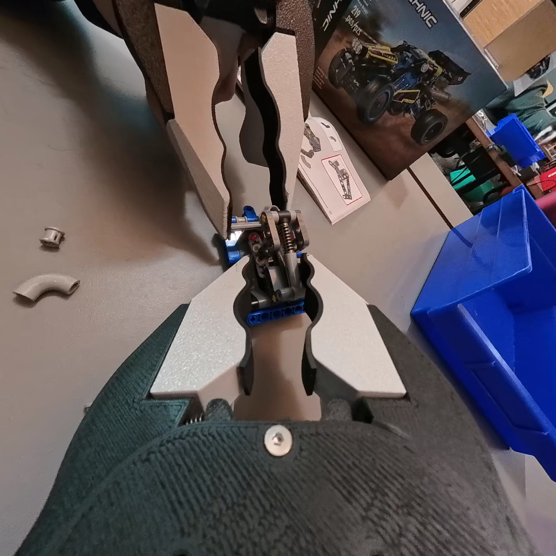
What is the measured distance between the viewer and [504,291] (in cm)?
40.5

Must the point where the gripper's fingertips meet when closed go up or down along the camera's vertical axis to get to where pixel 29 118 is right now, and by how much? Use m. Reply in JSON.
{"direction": "up", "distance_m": 0.075}

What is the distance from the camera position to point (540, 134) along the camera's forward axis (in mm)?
1362

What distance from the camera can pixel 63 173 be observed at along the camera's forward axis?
0.427 ft

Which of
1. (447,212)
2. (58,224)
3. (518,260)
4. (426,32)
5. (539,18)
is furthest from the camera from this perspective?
(539,18)

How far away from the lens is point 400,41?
10.43 inches

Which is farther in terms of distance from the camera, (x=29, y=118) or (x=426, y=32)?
(x=426, y=32)

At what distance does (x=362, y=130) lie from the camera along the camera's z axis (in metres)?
0.33

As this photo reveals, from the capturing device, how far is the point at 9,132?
12.4 cm

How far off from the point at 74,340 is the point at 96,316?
0.043 feet

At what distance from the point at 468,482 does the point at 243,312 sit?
0.08 m

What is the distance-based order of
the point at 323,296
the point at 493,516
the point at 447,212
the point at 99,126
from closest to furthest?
the point at 493,516 → the point at 323,296 → the point at 99,126 → the point at 447,212

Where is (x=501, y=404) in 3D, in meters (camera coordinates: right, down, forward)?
(0.208, 0.118, 0.217)

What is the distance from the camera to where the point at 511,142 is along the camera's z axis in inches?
47.67

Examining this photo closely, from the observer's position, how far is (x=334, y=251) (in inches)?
8.95

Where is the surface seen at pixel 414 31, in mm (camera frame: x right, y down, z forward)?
(149, -268, 254)

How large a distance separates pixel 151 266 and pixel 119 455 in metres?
0.10

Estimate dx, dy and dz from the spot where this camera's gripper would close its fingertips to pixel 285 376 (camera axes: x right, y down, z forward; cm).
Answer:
(0.5, 7.9, 0.0)

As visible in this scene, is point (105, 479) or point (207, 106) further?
point (207, 106)

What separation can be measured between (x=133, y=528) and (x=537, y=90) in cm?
198.2

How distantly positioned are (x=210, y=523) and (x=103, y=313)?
0.11 metres

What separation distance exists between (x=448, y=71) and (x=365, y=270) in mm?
241

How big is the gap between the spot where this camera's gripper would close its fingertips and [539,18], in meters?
1.73

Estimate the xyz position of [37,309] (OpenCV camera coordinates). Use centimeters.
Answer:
(-10.8, 1.4, 10.4)

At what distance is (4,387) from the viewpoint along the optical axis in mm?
91

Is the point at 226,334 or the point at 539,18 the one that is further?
the point at 539,18

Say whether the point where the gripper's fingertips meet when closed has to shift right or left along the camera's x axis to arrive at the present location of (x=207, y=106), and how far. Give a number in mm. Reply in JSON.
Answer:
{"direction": "left", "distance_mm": 35}
